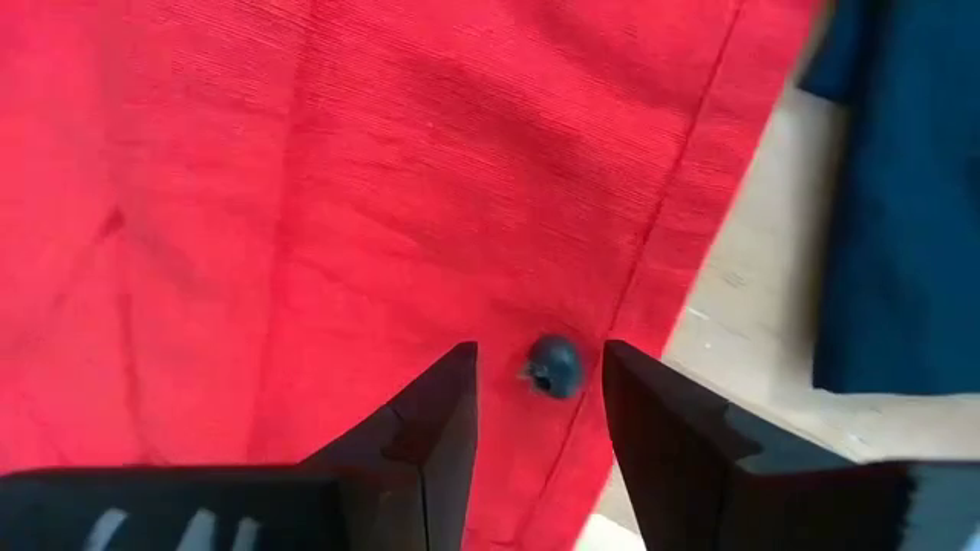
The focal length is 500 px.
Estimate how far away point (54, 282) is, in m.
0.136
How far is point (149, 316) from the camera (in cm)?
12.8
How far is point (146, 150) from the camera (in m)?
0.120
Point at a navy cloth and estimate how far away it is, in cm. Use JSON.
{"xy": [898, 199], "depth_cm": 10.3}
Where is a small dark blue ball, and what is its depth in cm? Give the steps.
Pixel: (553, 365)
Edge pixels: (550, 397), (563, 337)
Span in pixels = √((563 - 550)² + (397 - 337)²) = 61 px
True span ≈ 1.6 cm
Distance from the camera = focal length · true span / span in pixels = 500 · 1.6 / 61 = 13.1 cm
